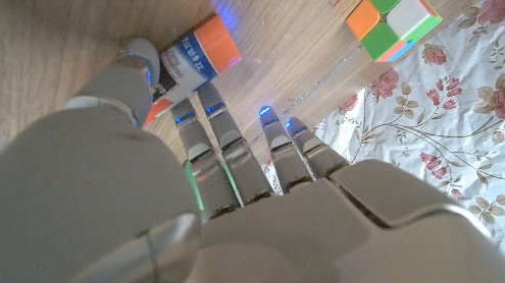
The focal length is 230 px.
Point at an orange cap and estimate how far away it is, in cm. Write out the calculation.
Position in the image: (213, 36)
Endpoints: (205, 51), (230, 37)
Span in pixels = sqrt((230 - 205)**2 + (51 - 37)**2) = 29 px
Physical span ~ 1.6 cm
Depth = focal length * physical span / span in pixels = 230 * 1.6 / 29 = 12.7 cm
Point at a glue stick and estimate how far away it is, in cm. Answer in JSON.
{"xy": [204, 53], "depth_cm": 13.0}
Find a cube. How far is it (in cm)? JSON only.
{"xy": [395, 17], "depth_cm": 18.9}
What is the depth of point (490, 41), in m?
0.399
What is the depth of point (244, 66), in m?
0.199
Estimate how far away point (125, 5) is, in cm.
10.5
